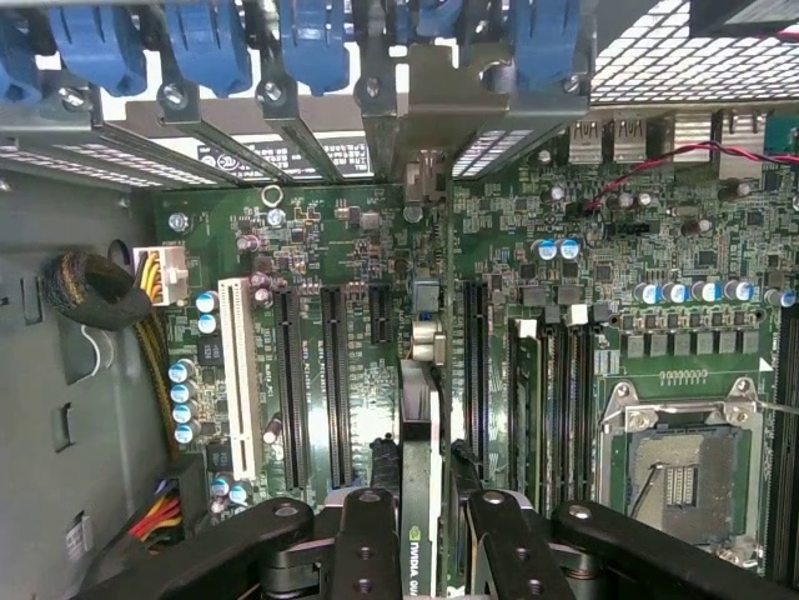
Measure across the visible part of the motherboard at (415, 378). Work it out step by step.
Actual span ≈ 27.0 cm
Endpoints: (172, 394), (778, 355)
Span in the image = sqrt((778 - 172)^2 + (394 - 355)^2) = 607 px
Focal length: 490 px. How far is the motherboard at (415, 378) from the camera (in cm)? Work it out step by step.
Depth = focal length * actual span / span in the image = 490 * 27.0 / 607 = 21.8 cm
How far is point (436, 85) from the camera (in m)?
0.101
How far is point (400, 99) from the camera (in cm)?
10.2
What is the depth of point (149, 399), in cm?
21.0
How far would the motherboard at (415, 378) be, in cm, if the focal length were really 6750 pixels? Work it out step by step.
Depth = focal length * actual span / span in the image = 6750 * 27.0 / 607 = 300.2 cm
